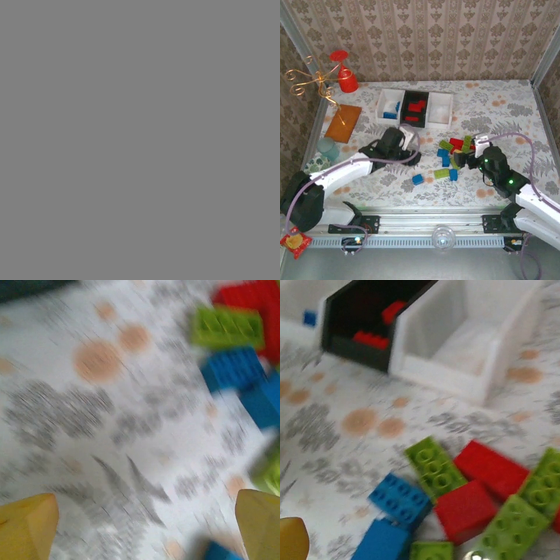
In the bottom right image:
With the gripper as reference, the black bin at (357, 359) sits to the left.
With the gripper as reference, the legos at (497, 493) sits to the right.
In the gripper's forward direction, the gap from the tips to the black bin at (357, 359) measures 11 in.
